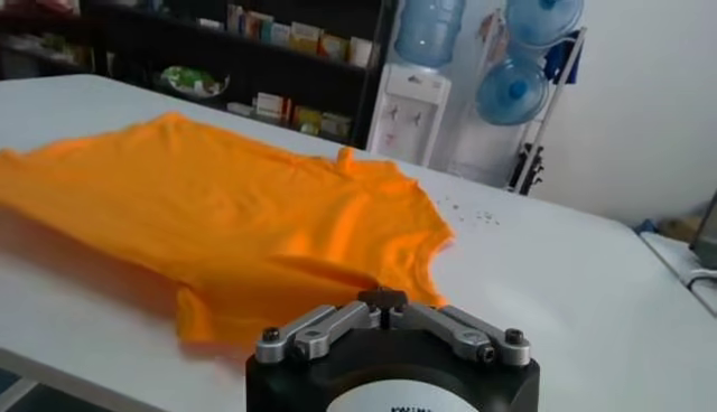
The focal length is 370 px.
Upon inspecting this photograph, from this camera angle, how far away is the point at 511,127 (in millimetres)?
1870

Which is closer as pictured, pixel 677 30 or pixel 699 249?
pixel 699 249

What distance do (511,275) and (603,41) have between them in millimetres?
1731

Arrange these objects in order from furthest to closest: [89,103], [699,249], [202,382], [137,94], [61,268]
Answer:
[137,94] > [89,103] > [699,249] > [61,268] > [202,382]

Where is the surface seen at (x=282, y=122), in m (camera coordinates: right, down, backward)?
(-0.439, -0.466, -2.017)

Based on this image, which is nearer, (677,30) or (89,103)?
(89,103)

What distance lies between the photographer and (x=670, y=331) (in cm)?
43.5

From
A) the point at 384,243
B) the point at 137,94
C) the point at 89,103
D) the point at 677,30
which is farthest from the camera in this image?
the point at 677,30

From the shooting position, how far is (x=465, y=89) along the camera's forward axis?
1.762 m

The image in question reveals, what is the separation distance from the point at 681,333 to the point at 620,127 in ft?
5.631

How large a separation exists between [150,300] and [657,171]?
7.485 feet

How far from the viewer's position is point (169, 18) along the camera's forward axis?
6.359ft

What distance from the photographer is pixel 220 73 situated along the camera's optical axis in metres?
2.058

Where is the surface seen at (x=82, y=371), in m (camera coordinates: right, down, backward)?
(-0.190, 0.111, -0.247)

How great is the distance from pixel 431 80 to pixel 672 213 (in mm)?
1474

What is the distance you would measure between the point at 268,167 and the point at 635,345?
0.549 m

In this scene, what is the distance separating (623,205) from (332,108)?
1645 millimetres

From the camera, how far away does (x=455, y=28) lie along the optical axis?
1.521 m

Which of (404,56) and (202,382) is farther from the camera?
(404,56)

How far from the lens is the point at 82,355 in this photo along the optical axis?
258 millimetres

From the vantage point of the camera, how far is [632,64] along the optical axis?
1686 mm

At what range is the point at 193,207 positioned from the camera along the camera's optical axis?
1.473 ft

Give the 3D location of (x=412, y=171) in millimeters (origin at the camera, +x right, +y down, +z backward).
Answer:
(104, -74, -763)
